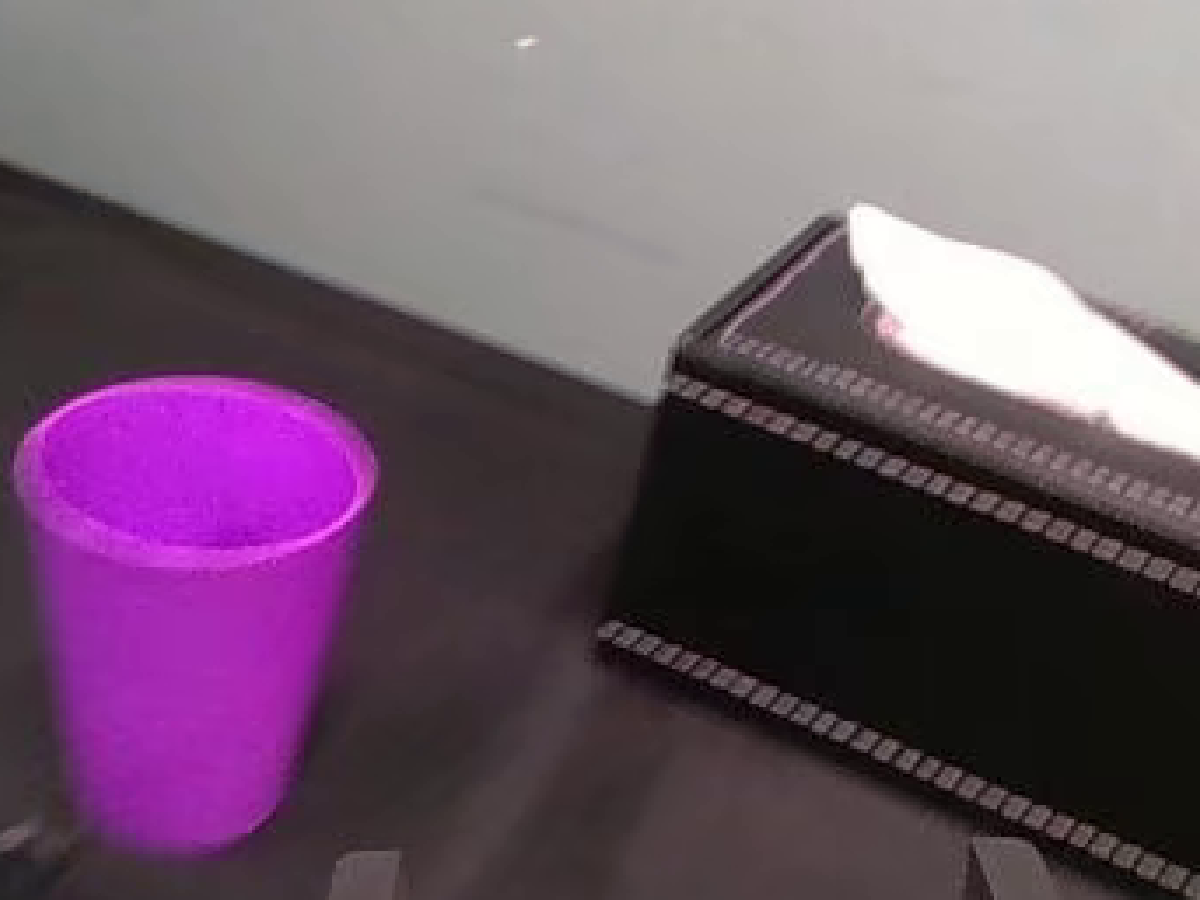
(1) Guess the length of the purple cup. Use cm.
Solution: 9.5 cm, roughly.
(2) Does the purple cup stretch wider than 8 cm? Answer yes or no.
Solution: no
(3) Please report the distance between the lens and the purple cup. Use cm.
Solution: It's 23.8 cm away.
